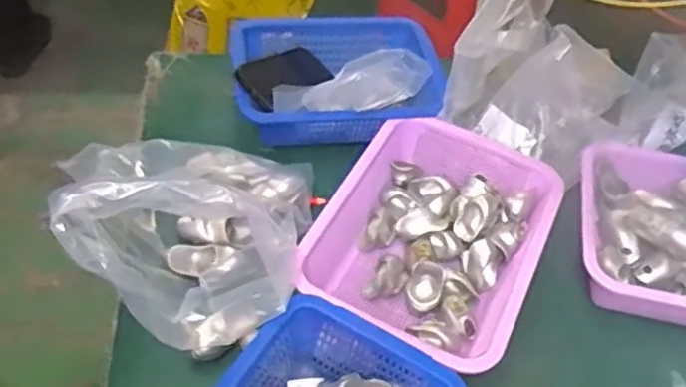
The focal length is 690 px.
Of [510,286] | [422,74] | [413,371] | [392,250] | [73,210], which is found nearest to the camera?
[73,210]

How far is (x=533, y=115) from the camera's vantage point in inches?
32.77

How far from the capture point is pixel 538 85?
0.809m

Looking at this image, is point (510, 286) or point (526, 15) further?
point (526, 15)

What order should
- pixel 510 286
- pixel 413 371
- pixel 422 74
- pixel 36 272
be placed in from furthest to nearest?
pixel 36 272 > pixel 422 74 > pixel 510 286 > pixel 413 371

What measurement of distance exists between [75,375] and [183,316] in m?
0.781

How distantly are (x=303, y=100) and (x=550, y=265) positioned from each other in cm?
34.8

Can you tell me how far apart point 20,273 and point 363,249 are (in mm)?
1036

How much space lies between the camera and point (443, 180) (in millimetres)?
849

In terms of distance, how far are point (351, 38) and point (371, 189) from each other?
274mm

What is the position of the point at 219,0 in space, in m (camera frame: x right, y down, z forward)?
(-0.239, -0.374, 1.339)

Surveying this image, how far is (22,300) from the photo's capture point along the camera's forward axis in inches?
57.99

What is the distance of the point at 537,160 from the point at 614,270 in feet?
0.506

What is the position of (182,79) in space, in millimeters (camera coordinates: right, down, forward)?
(-219, -157, 948)

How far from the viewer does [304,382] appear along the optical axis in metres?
0.687

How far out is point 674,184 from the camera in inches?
32.92

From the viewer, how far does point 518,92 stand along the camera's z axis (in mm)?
816

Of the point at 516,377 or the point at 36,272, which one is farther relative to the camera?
the point at 36,272

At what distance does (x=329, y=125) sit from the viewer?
863mm

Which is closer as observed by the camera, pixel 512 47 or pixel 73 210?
pixel 73 210

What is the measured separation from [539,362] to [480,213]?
176 mm

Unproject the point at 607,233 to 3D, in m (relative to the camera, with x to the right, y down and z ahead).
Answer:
(0.319, 0.049, 0.834)

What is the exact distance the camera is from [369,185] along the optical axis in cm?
80.1
